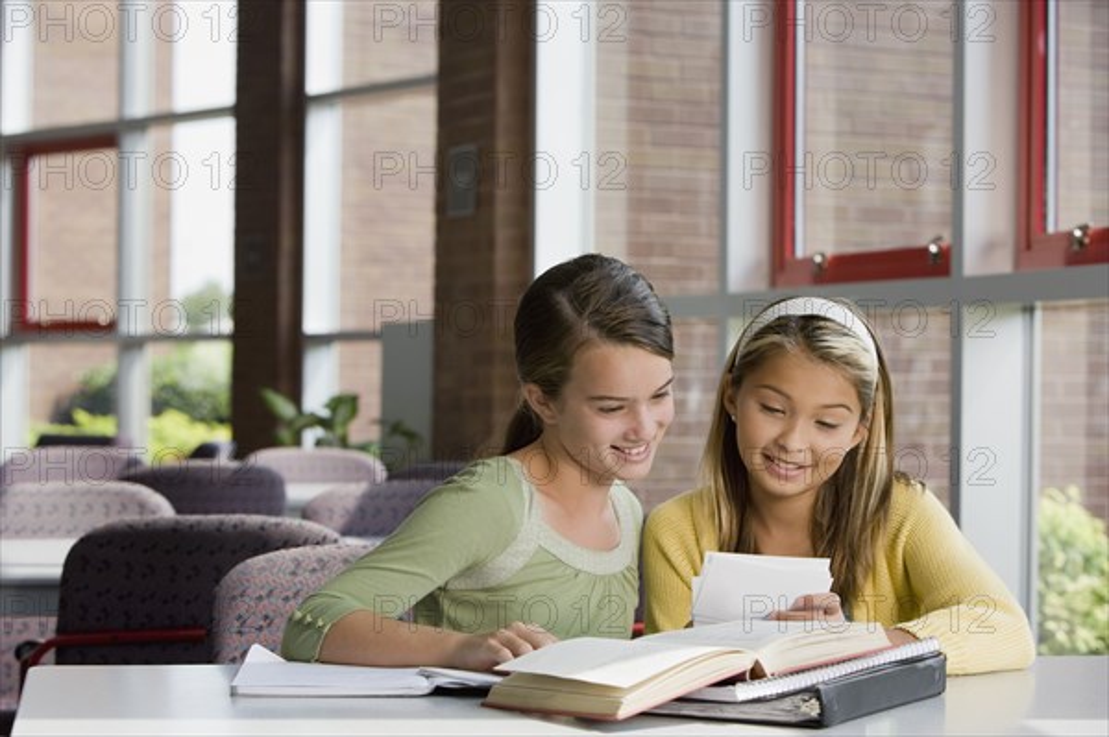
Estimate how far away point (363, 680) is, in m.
2.68
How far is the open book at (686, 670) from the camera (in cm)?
254.3
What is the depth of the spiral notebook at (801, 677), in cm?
255.0
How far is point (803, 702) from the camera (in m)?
2.52
